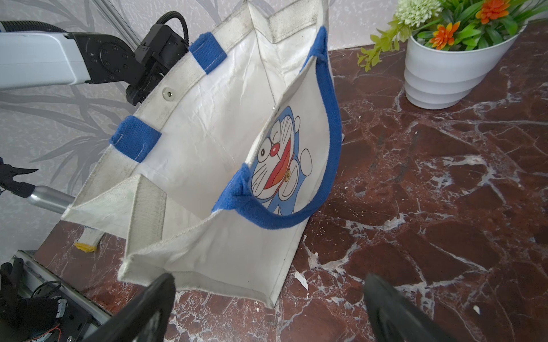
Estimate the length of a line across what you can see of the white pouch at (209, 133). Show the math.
Real size ≈ 25.8 cm
Endpoints: (144, 101), (328, 192)
Size in the image = √((328 - 144)² + (192 - 101)²) = 205 px
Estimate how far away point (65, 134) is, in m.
0.619
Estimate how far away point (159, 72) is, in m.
0.343
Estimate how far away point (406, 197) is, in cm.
30.2
